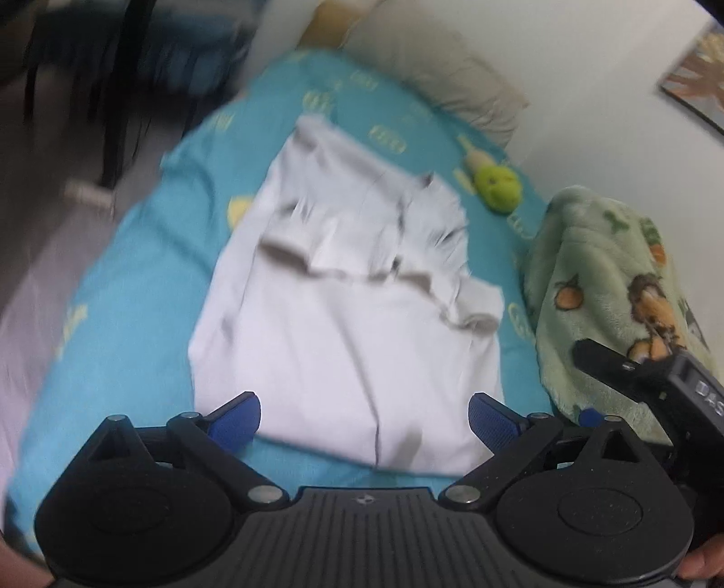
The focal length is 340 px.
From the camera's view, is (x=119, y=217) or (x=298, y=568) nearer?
(x=298, y=568)

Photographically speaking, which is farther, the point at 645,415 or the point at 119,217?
the point at 119,217

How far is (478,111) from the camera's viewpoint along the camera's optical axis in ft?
3.358

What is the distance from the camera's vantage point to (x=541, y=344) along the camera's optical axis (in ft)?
1.577

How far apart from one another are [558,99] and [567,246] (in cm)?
117.2

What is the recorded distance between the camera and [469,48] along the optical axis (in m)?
0.954

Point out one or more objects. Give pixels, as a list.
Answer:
- white cotton shirt (343, 311)
- turquoise smiley-print bed sheet (135, 290)

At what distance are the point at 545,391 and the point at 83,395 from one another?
1.760 feet

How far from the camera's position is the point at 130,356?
200mm

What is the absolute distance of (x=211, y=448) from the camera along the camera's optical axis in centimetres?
7.6

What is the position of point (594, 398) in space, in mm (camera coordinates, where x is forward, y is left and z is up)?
(367, -305, -113)

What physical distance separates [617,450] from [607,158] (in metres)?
1.427

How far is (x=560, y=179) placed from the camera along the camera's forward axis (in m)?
1.209

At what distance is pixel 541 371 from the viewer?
1.498 feet

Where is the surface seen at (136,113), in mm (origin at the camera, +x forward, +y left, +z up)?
(727, 719, 627)

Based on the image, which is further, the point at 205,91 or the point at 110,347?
the point at 205,91

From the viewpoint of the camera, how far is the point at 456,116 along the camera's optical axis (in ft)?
3.404

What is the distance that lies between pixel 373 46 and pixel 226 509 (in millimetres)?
1228
